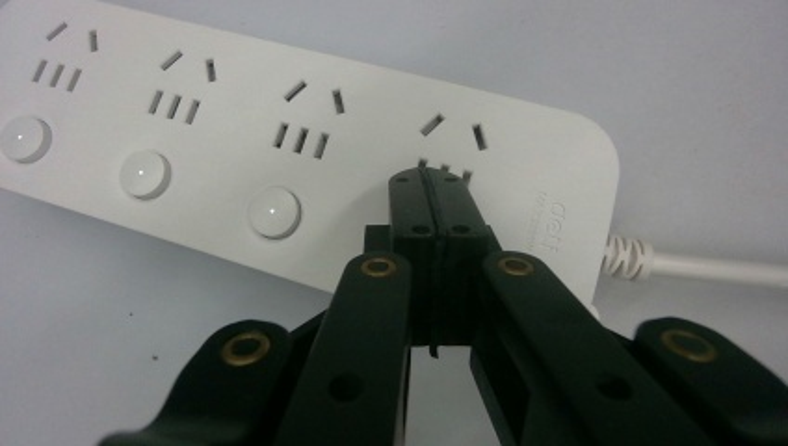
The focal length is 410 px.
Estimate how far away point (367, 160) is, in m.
0.118
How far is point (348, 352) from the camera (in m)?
0.054
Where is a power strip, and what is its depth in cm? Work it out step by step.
Pixel: (222, 140)
Opposite edges: (269, 272), (319, 53)
Apparent size = √((319 − 269)² + (272 − 53)²) = 225 px
Actual size ≈ 7.0 cm
Depth = focal length × actual size / apparent size = 410 × 7.0 / 225 = 12.8 cm
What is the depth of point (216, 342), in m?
0.060
